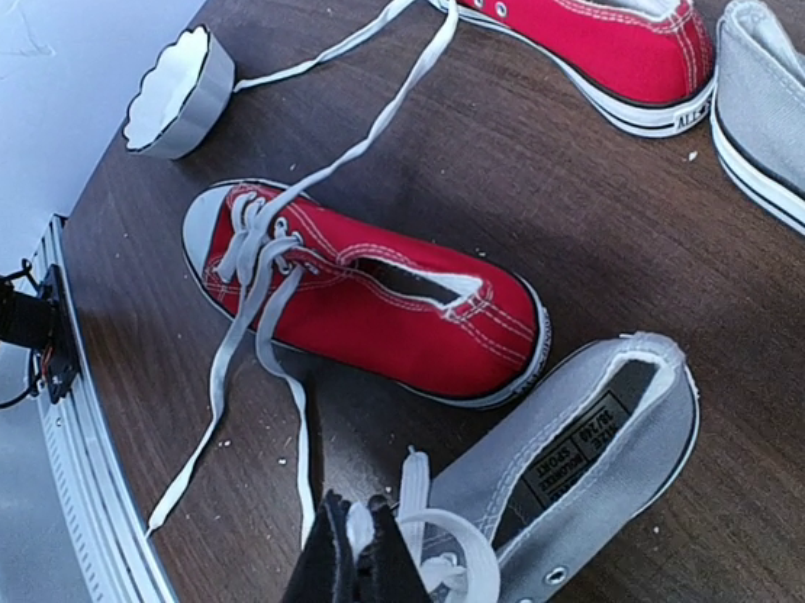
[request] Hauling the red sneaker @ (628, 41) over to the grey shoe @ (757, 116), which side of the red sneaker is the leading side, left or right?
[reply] right
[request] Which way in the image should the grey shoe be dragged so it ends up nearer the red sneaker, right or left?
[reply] left
